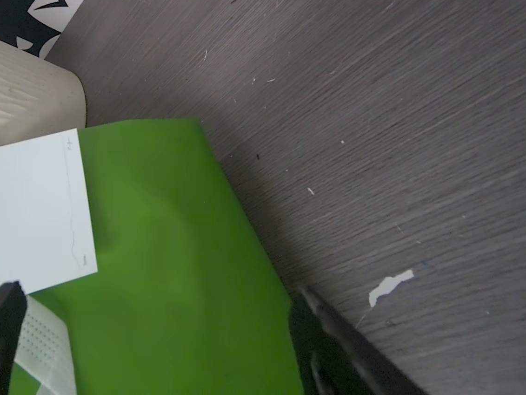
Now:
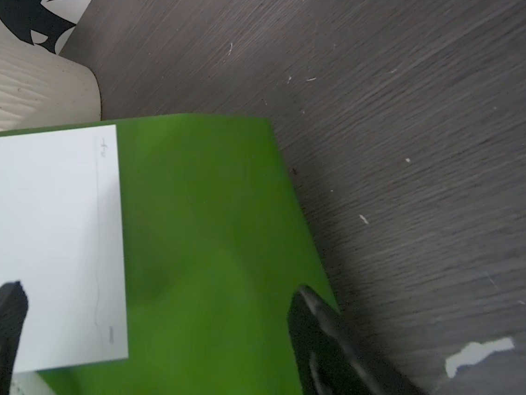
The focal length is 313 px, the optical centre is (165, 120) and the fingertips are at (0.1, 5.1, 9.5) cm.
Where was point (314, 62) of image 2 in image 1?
[273, 66]
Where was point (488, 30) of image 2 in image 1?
[396, 41]
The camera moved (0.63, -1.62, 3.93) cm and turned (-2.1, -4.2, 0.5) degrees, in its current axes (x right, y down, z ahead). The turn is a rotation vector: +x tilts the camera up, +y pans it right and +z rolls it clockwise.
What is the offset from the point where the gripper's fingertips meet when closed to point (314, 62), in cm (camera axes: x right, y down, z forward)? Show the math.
Match in image 1: (273, 66)
Lens distortion: small
Corrected for the turn = (273, 66) rotated by (2.1, 4.2, -0.5) degrees = (300, 51)
Disparity in x = 300 − 314 = -14 px
Pixels from centre = 300 − 165 = 135 px
Depth = (focal length × move right − pixels from centre × move ahead) ÷ disparity = (313 × 0.63 − 135 × 3.93) ÷ (-14) = (197.19 − 530.55) ÷ (-14) = -333.36 ÷ (-14) = 23.8 cm
Right of the camera ≈ 11.5 cm
Down from the camera ≈ -4.1 cm
Offset = (right, down, depth) − fingertips = (11.5, -4.1, 23.8) − (0.1, 5.1, 9.5) = (11.4, -9.2, 14.3) cm
Between the fingers? no
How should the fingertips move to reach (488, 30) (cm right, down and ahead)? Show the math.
Match in image 1: (396, 41)
Lens distortion: small
Corrected for the turn = (396, 41) rotated by (2.1, 4.2, -0.5) degrees = (435, 21)
Disparity in x = 435 − 488 = -53 px
Pixels from centre = 435 − 165 = 270 px
Depth = (focal length × move right − pixels from centre × move ahead) ÷ disparity = (313 × 0.63 − 270 × 3.93) ÷ (-53) = (197.19 − 1061.1) ÷ (-53) = -863.91 ÷ (-53) = 16.3 cm
Right of the camera ≈ 16.9 cm
Down from the camera ≈ -4.4 cm
Offset = (right, down, depth) − fingertips = (16.9, -4.4, 16.3) − (0.1, 5.1, 9.5) = (16.8, -9.5, 6.8) cm
Between the fingers? no
